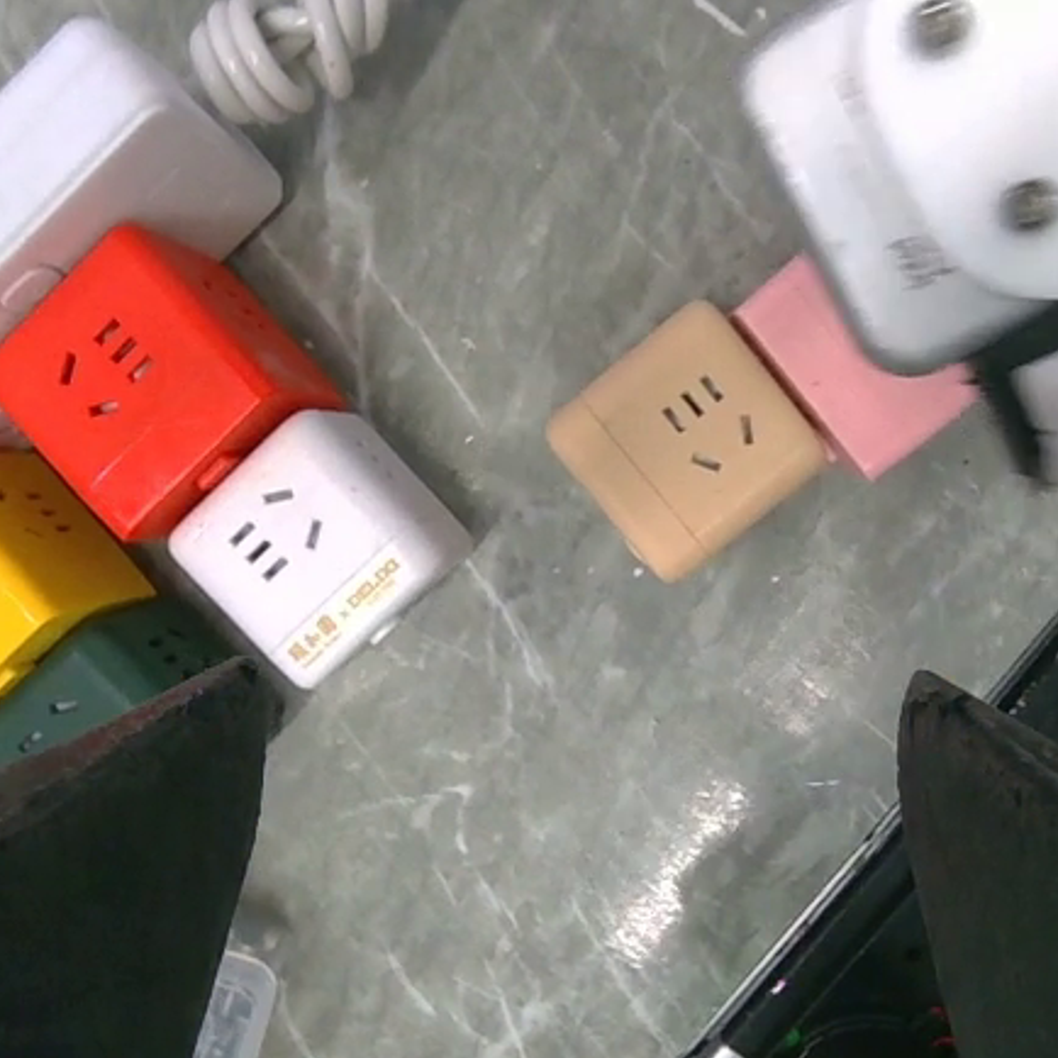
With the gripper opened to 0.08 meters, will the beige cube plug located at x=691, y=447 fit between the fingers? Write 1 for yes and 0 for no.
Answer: 1
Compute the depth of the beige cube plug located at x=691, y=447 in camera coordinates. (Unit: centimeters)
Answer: Estimated at 27.8 centimeters.
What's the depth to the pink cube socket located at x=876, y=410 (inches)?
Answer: Maybe 10.9 inches.
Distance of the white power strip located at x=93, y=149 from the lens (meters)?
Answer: 0.244 meters from the camera.
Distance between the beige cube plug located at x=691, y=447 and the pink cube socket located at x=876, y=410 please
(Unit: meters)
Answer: Close to 0.049 meters.
